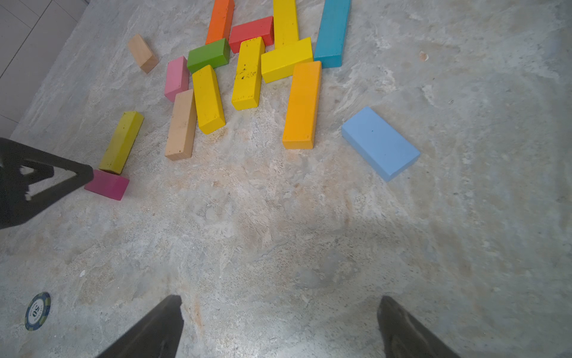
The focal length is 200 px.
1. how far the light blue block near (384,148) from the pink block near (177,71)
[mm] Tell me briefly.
Close to 301 mm.
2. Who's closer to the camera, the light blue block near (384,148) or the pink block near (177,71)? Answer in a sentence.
The light blue block is nearer the lens.
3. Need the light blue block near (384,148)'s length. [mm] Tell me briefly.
Looks like 61 mm.
